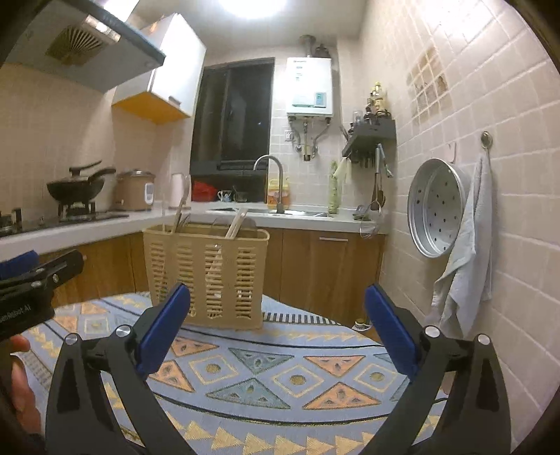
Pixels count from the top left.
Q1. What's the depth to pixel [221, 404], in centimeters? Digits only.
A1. 15.8

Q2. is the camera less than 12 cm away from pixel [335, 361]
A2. No.

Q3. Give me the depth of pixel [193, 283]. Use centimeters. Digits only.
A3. 28.2

